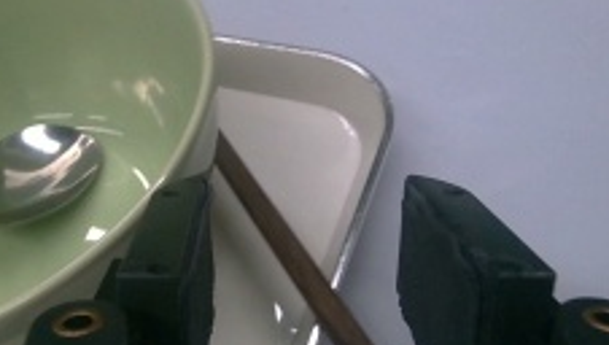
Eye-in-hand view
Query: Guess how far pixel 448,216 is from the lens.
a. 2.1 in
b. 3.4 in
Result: b
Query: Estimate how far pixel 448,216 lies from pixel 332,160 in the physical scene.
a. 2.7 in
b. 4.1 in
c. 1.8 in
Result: b
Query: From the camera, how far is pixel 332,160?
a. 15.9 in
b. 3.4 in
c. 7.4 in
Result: c
